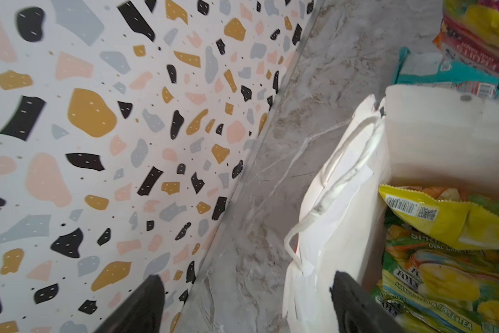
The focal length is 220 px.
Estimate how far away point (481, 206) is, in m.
0.22
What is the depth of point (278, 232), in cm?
44.7
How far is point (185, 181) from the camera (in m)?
0.45
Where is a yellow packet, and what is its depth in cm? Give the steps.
Pixel: (470, 221)
Opposite edges: (459, 249), (473, 193)
Apparent span = sqrt((473 - 459)^2 + (249 - 193)^2) = 58 px
Physical span ≈ 5.8 cm
Distance = focal length * physical span / apparent span = 220 * 5.8 / 58 = 22.0 cm
